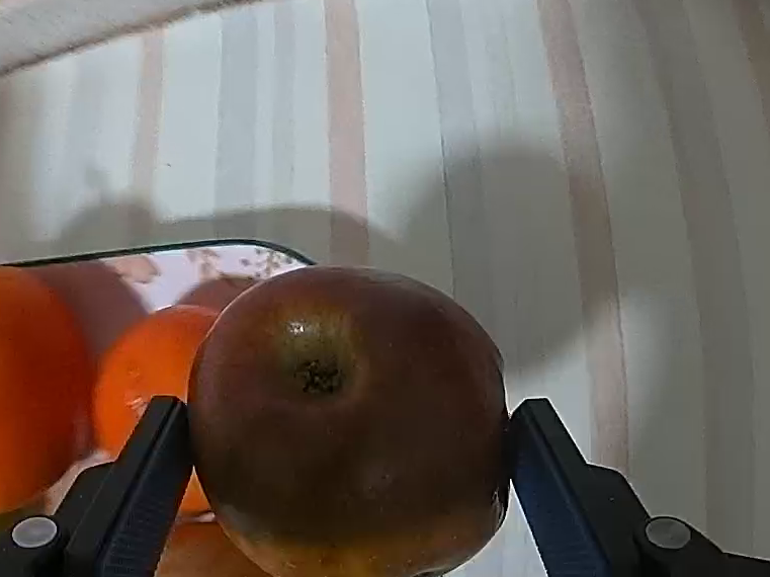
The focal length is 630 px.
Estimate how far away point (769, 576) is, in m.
0.060
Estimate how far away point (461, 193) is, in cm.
20.6
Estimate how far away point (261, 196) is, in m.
0.225
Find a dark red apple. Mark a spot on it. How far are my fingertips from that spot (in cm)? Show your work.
Where the fingertips would meet: pixel (354, 420), depth ≈ 12.9 cm
Dark red apple: pixel (344, 393), depth ≈ 9.6 cm
Ahead = object depth - fingertip depth = 9.6 - 12.9 = -3.3 cm
Right of the fingertips ≈ -0.2 cm
Down from the fingertips ≈ -1.4 cm
Distance = √(ahead² + right² + down²) = √((-3.3)² + (-0.2)² + (-1.4)²) = 3.6 cm
